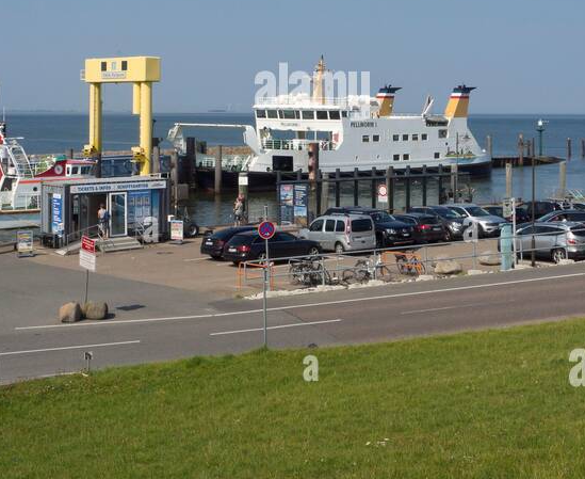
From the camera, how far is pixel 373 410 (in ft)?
48.3

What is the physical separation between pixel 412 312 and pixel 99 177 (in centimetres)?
2866

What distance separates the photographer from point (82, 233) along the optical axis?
41.7 meters

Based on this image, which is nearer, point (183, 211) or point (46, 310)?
point (46, 310)

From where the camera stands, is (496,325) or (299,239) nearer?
(496,325)

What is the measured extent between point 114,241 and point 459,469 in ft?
105

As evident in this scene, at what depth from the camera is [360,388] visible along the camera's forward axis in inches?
645

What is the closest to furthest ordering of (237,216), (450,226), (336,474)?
(336,474)
(450,226)
(237,216)

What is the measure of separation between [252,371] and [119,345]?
17.7 feet

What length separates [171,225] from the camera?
43268 millimetres

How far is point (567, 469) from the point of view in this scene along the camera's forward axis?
10.6m

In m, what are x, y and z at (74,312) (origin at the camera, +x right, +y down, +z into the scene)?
(-5.36, 1.75, 26.04)

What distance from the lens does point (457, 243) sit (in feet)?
139

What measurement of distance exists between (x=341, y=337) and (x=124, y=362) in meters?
4.88

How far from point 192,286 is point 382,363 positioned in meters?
14.0

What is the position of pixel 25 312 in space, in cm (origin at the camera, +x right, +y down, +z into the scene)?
(-692, 185, 2748)

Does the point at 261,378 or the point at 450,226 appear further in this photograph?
the point at 450,226

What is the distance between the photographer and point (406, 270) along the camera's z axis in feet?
108

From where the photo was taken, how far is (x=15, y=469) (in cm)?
1302

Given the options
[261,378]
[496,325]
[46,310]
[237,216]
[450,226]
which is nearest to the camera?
[261,378]

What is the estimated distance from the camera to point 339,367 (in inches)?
731

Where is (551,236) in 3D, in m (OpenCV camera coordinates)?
(8.80, -0.12, 35.45)

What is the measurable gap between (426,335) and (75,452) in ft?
34.1
